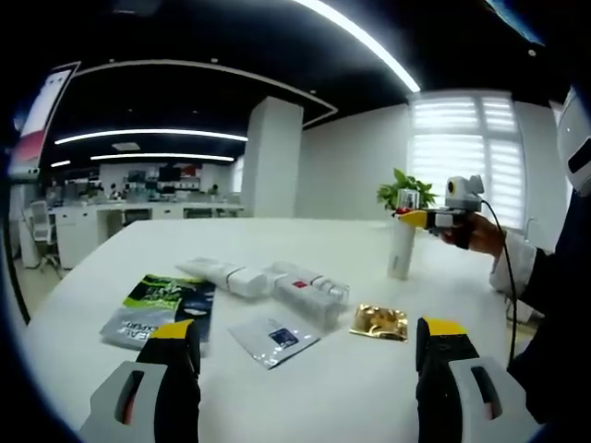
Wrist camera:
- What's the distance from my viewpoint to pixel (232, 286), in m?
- 0.229 metres.
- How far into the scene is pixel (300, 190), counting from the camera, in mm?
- 4144 millimetres.
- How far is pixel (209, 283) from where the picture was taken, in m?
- 0.253 metres.
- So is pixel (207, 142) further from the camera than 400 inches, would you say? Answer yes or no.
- No.
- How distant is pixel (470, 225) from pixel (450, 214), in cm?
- 5.8 centimetres.
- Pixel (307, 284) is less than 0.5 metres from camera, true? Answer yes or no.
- Yes.
